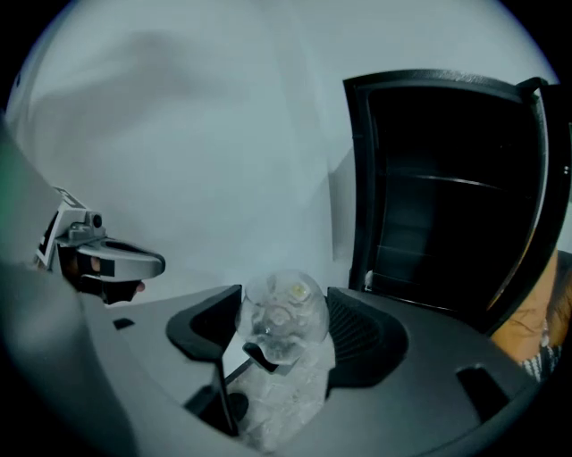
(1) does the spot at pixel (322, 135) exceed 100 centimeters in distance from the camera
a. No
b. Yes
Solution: a.
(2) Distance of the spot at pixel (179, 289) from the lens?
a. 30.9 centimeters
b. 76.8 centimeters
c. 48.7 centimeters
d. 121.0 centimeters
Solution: a.
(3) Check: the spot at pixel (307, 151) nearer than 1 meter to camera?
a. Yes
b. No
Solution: a.
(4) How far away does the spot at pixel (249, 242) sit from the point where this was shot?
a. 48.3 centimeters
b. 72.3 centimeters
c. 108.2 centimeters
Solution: a.
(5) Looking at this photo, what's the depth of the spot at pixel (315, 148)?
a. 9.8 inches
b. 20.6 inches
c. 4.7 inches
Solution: b.
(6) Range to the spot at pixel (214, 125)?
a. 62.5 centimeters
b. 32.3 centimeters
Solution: b.
